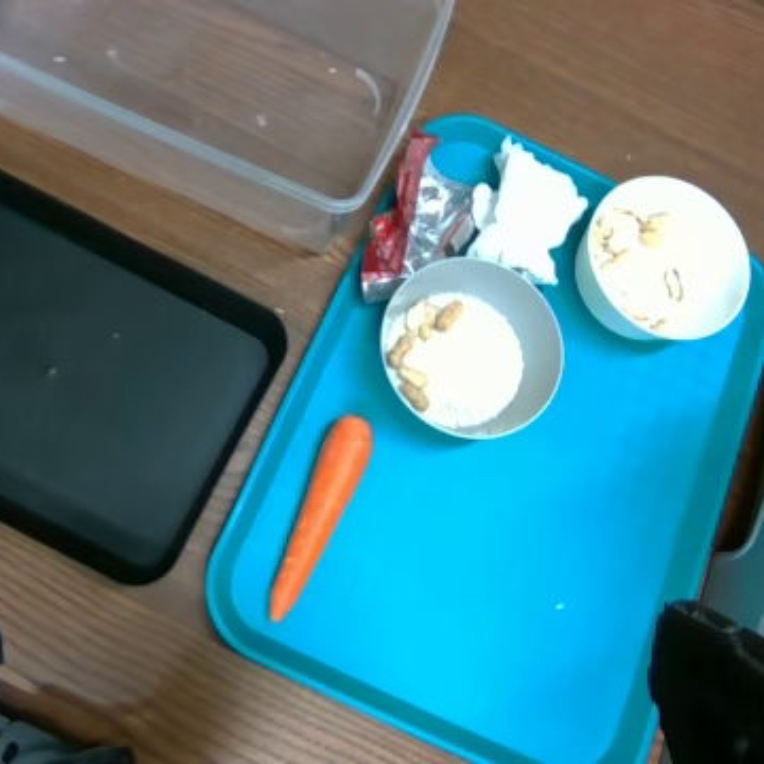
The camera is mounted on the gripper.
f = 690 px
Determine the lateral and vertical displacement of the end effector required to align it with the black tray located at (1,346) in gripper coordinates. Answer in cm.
left by 21.1 cm, down by 10.2 cm
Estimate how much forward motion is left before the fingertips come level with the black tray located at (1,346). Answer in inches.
13.4 in
